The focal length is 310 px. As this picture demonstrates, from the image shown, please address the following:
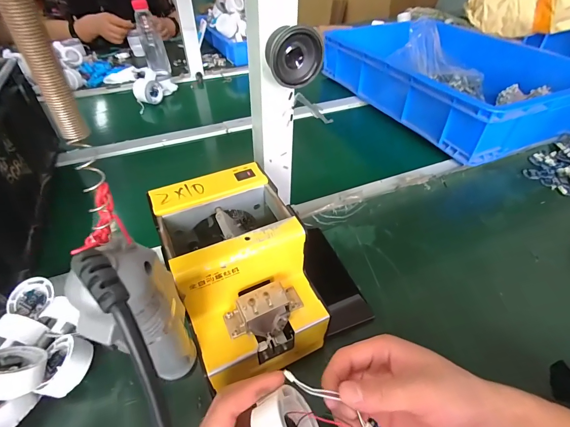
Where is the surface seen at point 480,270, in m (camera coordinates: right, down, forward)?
(0.279, 0.081, 0.436)

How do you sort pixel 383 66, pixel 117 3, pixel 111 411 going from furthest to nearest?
pixel 117 3, pixel 383 66, pixel 111 411

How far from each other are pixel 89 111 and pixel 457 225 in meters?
1.027

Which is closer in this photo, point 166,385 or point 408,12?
point 166,385

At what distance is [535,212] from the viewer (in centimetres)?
52.1

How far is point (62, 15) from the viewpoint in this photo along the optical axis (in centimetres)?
116.0

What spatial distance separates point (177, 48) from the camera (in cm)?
112.6

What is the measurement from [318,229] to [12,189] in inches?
17.89

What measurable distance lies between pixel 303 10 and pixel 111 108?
2.026m

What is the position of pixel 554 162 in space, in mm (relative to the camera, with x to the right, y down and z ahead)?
(530, -101, 601)

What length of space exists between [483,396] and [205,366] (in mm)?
216

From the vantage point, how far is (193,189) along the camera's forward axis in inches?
12.59

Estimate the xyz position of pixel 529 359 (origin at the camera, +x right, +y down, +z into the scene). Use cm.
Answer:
(27.5, 16.4, 34.4)

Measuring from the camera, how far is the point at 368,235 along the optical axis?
47.7 centimetres

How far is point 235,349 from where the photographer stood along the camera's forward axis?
0.271m

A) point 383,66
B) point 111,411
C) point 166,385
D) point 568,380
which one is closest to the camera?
point 568,380

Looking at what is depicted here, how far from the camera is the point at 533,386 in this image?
1.039ft

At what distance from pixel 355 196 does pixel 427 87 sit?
11.83 inches

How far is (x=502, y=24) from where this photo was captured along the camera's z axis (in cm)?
100.3

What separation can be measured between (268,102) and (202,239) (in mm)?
172

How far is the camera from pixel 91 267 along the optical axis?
101 mm

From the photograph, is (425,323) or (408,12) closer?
(425,323)

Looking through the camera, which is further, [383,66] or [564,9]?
[564,9]
